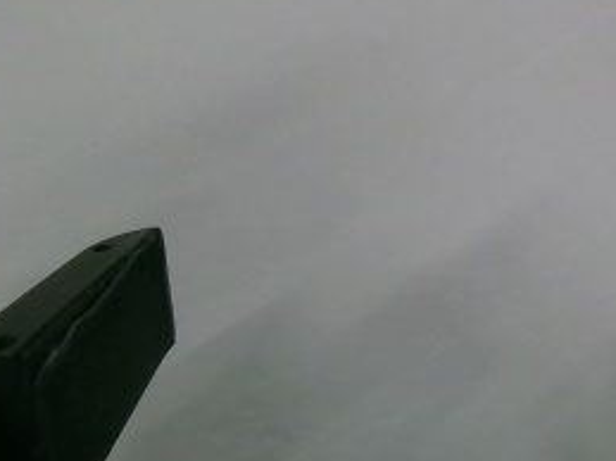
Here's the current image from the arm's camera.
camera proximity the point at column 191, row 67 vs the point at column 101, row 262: the point at column 101, row 262
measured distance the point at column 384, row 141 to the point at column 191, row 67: 68 mm
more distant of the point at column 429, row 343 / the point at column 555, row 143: the point at column 555, row 143
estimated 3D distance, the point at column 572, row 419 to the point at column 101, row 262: 111 mm
